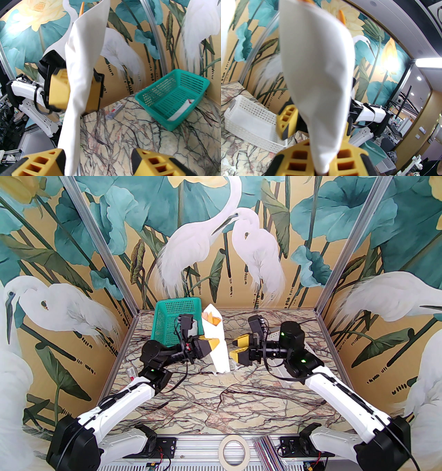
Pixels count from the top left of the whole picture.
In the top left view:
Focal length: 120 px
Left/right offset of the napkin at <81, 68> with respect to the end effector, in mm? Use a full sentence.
The left/right displacement of the napkin at <81, 68> relative to the tool tip is 16 millimetres to the left.
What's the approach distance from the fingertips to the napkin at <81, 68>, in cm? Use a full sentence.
Measured along the approach axis, the fingertips are short of the napkin at <81, 68> by 2.7 centimetres.
